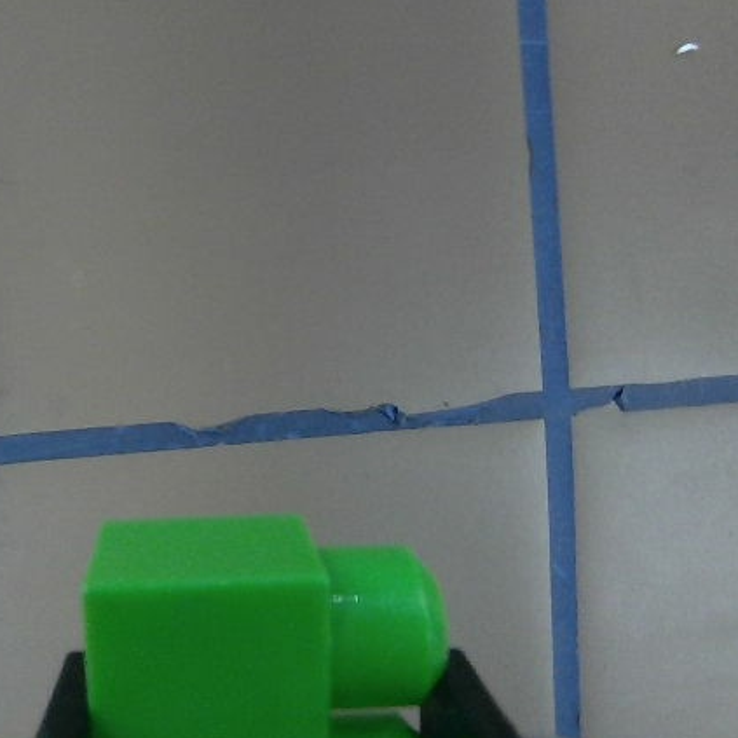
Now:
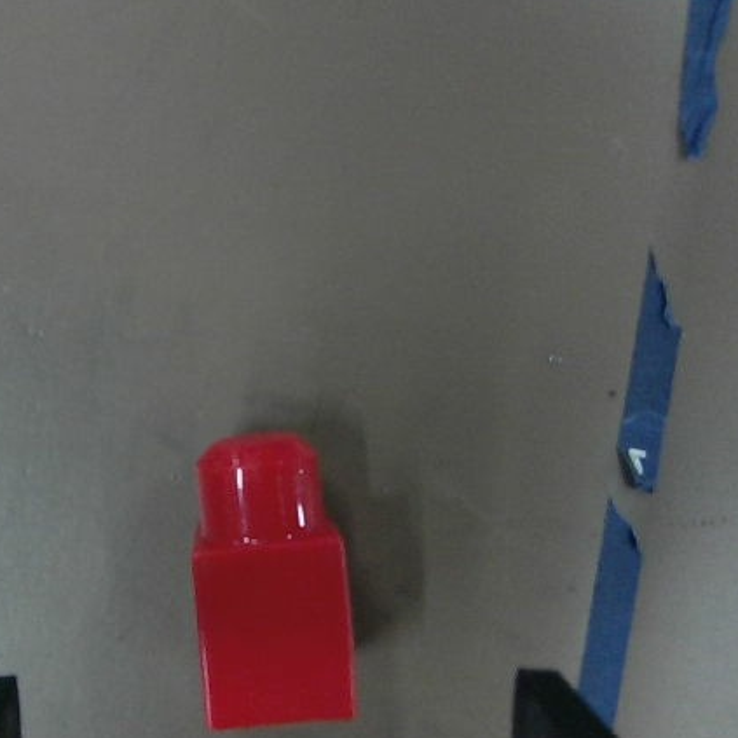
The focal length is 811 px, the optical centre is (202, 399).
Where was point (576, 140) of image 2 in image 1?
out of view
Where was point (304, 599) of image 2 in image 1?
out of view
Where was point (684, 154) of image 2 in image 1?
out of view
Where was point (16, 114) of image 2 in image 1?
out of view
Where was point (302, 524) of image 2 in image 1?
out of view
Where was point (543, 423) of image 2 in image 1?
out of view
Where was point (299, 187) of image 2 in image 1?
out of view
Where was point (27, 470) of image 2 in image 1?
out of view
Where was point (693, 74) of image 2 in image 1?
out of view
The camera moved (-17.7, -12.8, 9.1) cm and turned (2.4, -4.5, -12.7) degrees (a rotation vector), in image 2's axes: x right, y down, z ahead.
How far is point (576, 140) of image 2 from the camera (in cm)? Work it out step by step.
Match in image 1: out of view, so can't triangulate
Depth by eye ~ 18.5 cm
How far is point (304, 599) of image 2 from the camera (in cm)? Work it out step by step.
Match in image 1: out of view, so can't triangulate
Depth by eye ~ 16.3 cm
